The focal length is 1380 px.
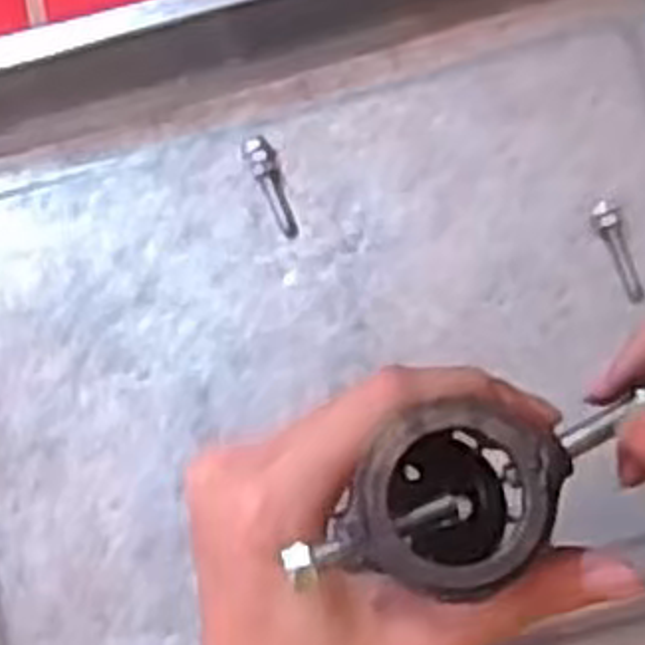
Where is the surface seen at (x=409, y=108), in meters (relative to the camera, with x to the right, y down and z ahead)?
(0.036, -0.087, 0.561)

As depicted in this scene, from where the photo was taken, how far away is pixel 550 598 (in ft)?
1.160

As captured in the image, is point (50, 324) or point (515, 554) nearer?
point (515, 554)

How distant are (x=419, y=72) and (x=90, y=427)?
19.6 centimetres

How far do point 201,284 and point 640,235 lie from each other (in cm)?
17.6

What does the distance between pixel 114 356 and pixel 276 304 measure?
6.8 cm

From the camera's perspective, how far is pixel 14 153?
0.573 meters

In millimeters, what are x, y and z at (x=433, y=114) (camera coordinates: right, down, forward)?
(45, -85, 561)

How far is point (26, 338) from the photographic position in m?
0.556

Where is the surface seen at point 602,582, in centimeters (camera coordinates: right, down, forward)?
(7.1, 6.6, 34.8)

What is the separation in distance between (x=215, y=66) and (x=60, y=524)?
0.198 m

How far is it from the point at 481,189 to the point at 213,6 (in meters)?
0.128

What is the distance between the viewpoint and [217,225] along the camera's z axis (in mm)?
561

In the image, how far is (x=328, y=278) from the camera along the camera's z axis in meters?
0.551

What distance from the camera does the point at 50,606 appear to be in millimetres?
535

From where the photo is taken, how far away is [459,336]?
1.782ft

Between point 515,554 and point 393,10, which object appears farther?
point 393,10

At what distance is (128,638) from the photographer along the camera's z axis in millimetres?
532

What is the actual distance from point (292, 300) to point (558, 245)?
0.354 ft

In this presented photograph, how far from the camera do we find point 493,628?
360 millimetres
